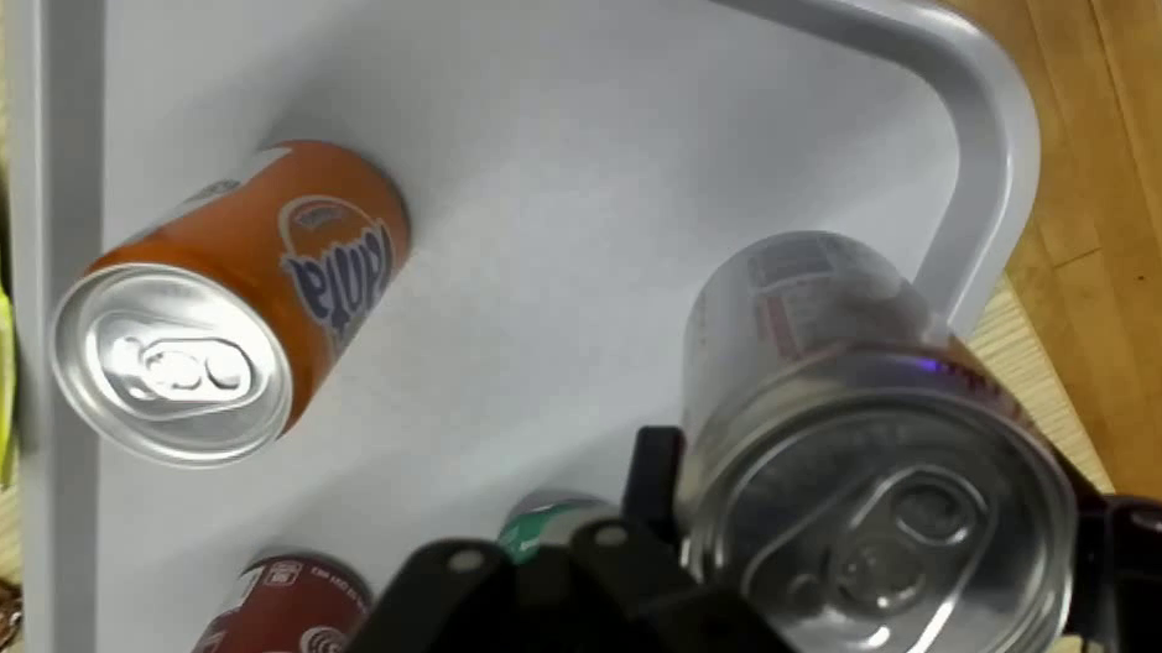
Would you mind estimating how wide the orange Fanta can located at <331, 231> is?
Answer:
I'd put it at 56 millimetres.
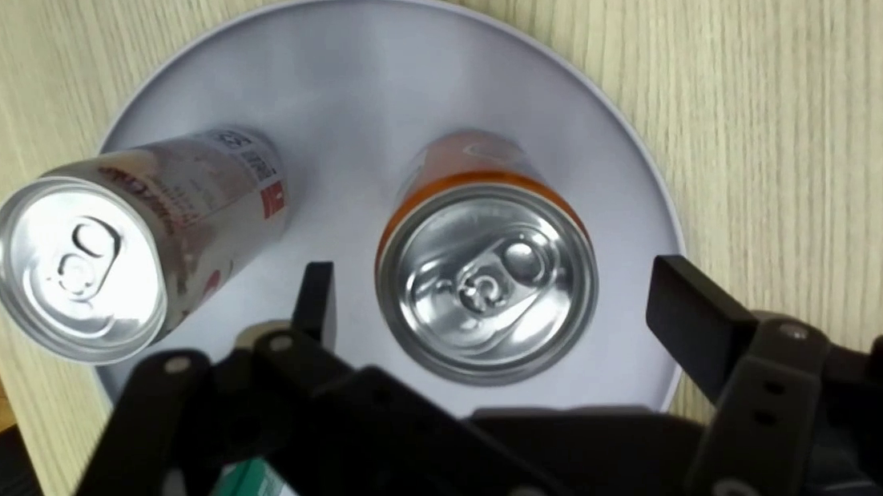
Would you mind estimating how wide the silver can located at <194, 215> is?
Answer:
I'd put it at 51 millimetres.
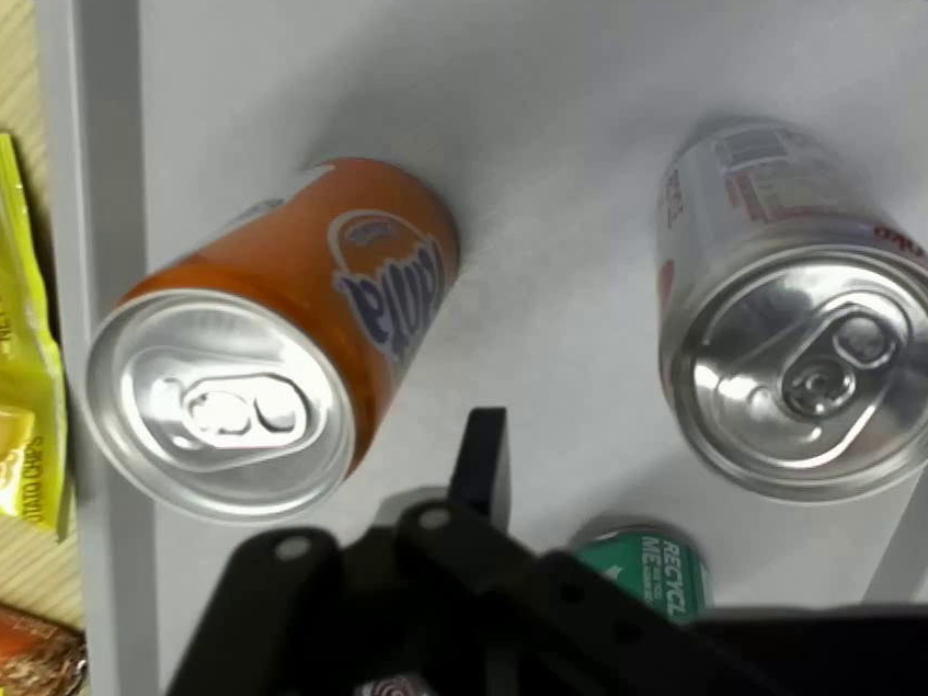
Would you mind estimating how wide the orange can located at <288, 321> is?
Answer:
I'd put it at 54 millimetres.
